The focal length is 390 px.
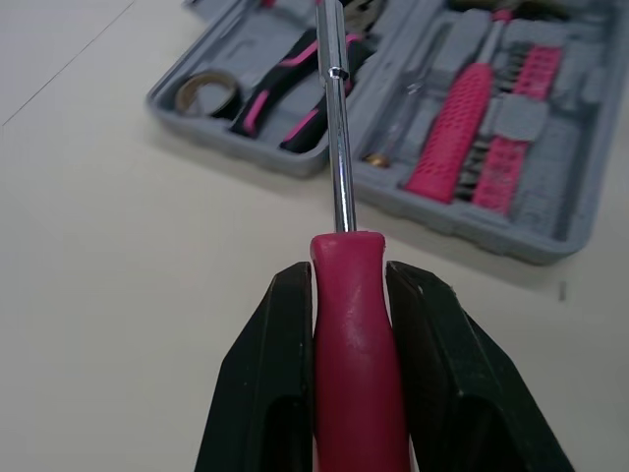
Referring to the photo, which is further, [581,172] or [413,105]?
[413,105]

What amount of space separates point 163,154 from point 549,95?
223 mm

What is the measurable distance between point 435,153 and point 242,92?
124 millimetres

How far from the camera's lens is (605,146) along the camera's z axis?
0.620 feet

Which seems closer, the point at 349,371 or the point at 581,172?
the point at 349,371

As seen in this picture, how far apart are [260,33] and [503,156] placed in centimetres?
18.1

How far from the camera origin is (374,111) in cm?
20.8

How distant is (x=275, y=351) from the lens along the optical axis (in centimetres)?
6.3

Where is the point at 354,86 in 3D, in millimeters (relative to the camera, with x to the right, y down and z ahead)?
(22, -89, 226)

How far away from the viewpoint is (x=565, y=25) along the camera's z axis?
0.24 meters

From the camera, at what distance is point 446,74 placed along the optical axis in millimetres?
225

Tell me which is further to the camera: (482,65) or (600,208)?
(482,65)

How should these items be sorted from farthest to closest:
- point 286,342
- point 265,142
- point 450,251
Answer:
1. point 265,142
2. point 450,251
3. point 286,342

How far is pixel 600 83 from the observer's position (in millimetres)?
211

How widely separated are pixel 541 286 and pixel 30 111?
0.33 meters

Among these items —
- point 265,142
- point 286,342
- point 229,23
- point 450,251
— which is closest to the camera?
point 286,342

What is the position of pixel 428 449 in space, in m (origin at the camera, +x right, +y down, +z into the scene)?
(0.019, 0.036, 0.065)

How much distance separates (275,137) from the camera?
21.8 cm

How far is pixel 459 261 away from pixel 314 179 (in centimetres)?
8.5

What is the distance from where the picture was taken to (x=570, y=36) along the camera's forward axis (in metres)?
0.24

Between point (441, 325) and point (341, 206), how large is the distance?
0.05 meters

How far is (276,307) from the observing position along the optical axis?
0.07 meters

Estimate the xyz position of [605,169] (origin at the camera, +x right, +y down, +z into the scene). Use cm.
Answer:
(13.8, -3.2, 18.3)
